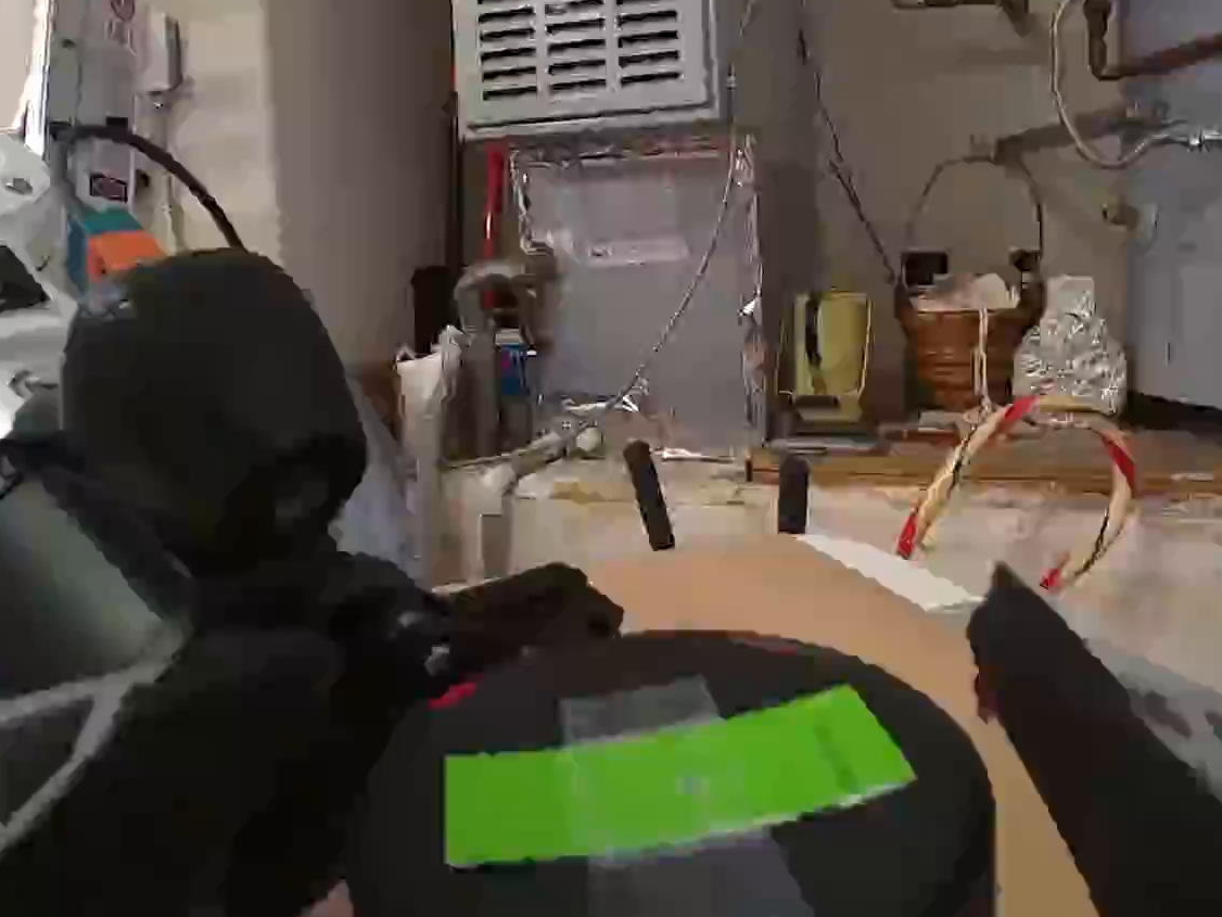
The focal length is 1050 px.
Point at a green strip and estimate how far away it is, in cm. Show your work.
Location: (797, 758)
Edges: (444, 822), (894, 741)
Apparent size = sqrt((894 - 444)**2 + (822 - 741)**2) = 457 px
Real size ~ 5.0 cm
Distance from the camera = focal length * real size / apparent size = 1050 * 5.0 / 457 = 11.5 cm
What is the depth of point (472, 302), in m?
1.564
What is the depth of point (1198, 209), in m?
1.322
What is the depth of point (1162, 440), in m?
1.317
